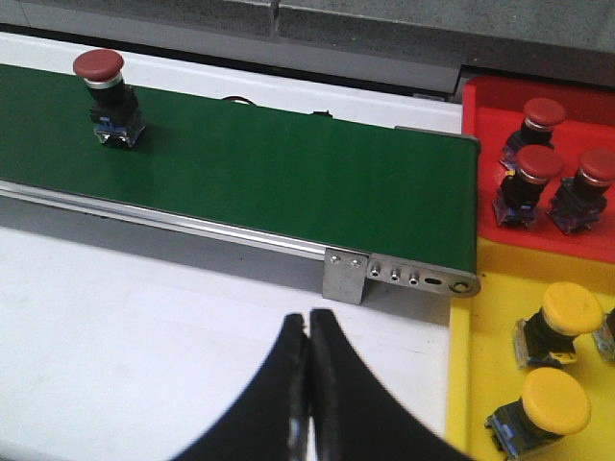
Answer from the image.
1. What is the two-direction offset between the gripper axis and the yellow button near (x=555, y=402)? Tell me briefly.
Jog 13.8 cm right and 12.1 cm down.
2. Along the direction of approach, how far does the yellow button near (x=555, y=402) lie ahead of the tips? Tell me briefly.
I'd say 12.0 cm.
3. To center the red cap near (x=97, y=64) on the gripper's axis, what sideways and vertical motion is required? Tell me briefly.
Shift it 16.3 cm left and 5.4 cm up.
4. In the wrist camera image, what side-to-side and up-down translation aligns the tool tip with the yellow tray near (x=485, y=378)? Tell me briefly.
13.1 cm right and 16.5 cm down should do it.
5. With 30 cm more along my pointing direction, would I still be short of the yellow tray?
No
